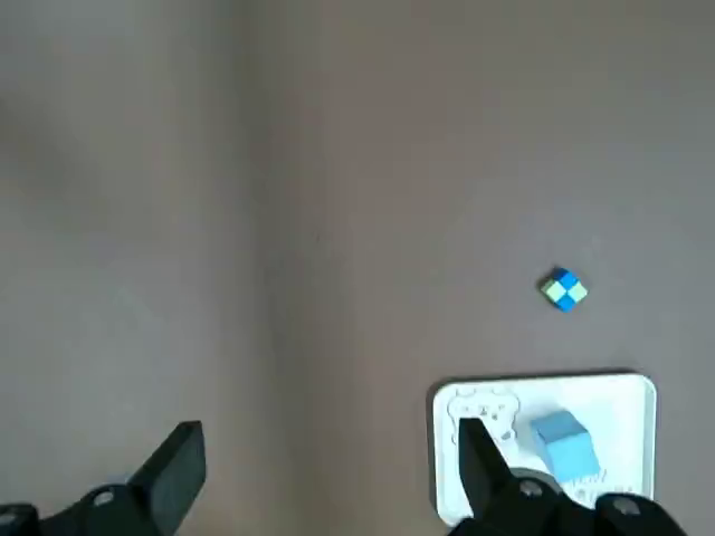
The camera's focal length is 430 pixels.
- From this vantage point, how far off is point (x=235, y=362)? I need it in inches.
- 24.2 inches
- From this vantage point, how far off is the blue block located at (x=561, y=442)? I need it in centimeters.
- 54.7 centimeters
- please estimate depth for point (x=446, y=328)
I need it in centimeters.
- 59.8 centimeters
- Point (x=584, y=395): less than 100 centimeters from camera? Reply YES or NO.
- YES
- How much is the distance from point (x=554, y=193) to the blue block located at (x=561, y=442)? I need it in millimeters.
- 321 millimeters
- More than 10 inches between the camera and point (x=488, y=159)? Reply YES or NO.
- YES
